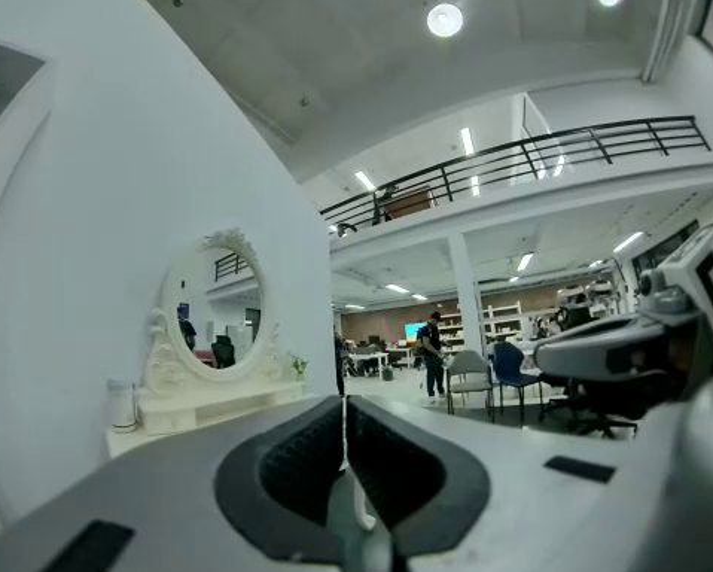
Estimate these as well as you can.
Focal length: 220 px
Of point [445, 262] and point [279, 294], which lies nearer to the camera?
point [279, 294]
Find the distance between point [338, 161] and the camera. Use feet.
16.0 ft
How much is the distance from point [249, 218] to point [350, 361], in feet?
18.6 ft
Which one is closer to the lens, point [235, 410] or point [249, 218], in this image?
point [235, 410]
